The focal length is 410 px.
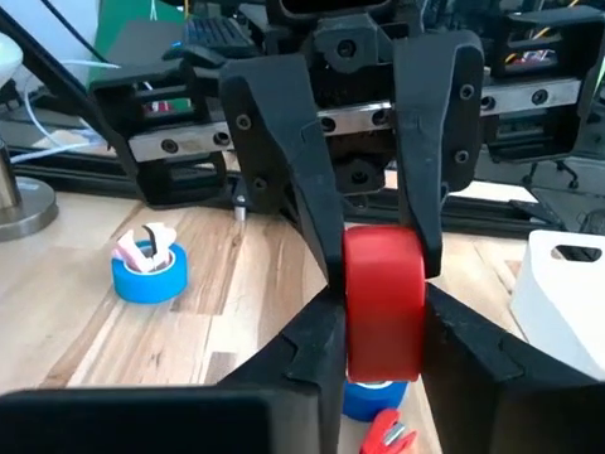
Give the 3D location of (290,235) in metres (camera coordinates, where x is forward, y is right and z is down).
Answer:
(0.473, -0.012, 0.009)

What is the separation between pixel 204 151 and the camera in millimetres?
161

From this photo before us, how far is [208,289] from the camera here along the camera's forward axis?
0.38 m

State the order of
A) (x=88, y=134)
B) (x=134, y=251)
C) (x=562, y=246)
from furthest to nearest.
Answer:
(x=88, y=134) → (x=562, y=246) → (x=134, y=251)

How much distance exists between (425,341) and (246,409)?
2.48 inches

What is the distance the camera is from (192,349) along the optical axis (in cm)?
32.2

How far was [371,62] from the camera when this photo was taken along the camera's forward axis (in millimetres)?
137

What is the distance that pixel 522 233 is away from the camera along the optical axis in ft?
1.69

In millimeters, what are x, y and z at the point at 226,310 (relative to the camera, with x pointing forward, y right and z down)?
(361, -65, 72)

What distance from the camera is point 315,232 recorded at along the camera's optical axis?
10.5 centimetres

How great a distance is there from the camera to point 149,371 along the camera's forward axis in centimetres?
30.2

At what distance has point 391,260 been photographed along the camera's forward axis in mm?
87

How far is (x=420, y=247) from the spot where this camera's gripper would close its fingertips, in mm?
21

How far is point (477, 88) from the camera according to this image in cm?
13.9

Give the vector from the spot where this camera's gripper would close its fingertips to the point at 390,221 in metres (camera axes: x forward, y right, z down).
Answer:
(0.409, 0.091, -0.026)

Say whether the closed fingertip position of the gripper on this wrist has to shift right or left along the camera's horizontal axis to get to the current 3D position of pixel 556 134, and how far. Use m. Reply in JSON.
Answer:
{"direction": "right", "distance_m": 0.082}

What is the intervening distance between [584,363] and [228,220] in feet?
1.24

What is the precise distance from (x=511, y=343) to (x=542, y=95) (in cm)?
12.2

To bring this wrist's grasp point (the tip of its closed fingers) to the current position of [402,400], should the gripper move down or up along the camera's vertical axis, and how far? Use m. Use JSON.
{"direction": "down", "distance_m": 0.110}

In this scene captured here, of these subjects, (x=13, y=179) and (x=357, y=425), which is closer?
(x=357, y=425)

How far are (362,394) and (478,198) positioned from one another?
1.332 feet

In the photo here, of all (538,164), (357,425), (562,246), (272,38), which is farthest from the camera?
(538,164)

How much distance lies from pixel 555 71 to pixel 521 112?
1.9 cm

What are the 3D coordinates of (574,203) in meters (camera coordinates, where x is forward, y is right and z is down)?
(2.917, 2.093, -0.181)

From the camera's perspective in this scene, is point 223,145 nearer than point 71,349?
Yes

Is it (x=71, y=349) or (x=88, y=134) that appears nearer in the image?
(x=71, y=349)
